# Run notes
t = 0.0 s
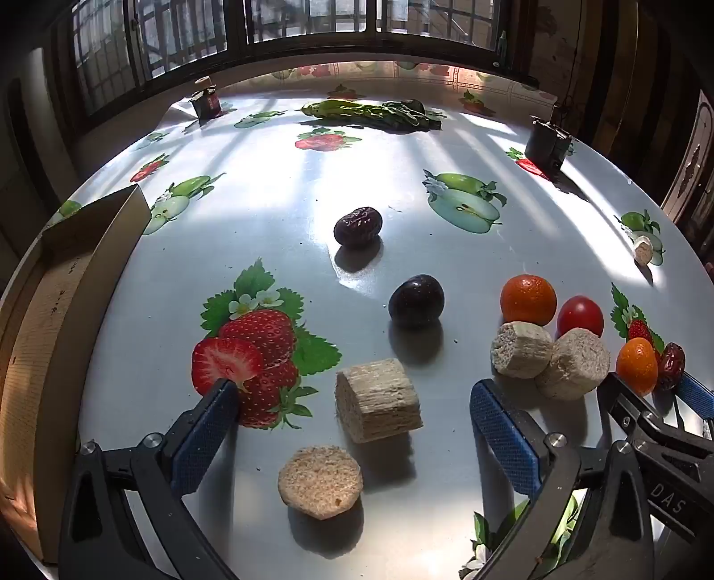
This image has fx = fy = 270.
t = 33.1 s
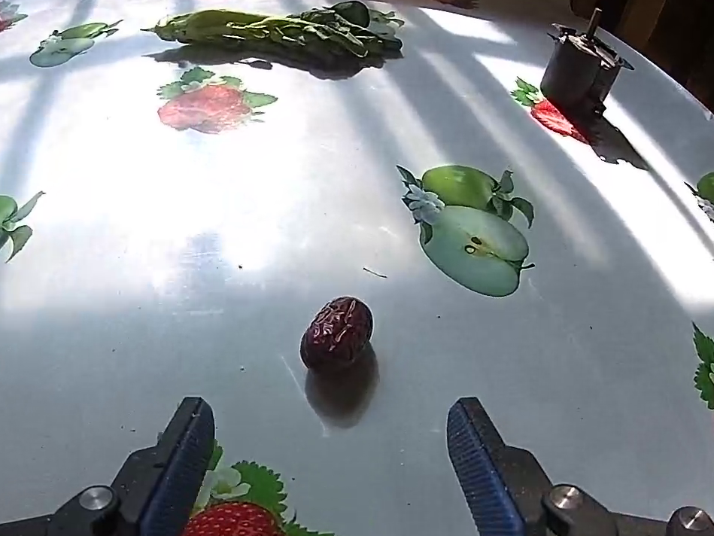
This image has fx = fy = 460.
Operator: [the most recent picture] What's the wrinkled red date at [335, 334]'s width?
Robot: To grasp the wrinkled red date at [335, 334], the gripper must open about 0.022m.
